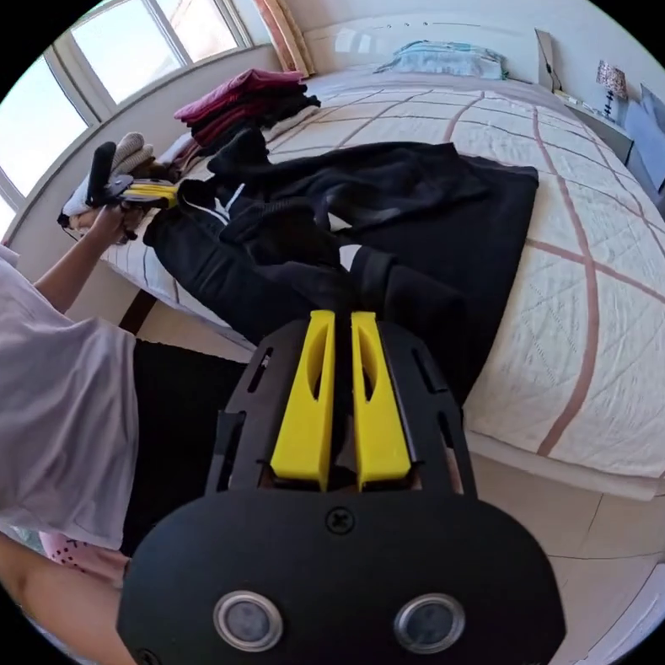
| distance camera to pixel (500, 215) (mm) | 180 |
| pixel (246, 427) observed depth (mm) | 68 |
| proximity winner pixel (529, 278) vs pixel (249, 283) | pixel (529, 278) |
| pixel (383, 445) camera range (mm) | 63 |
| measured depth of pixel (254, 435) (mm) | 66 |
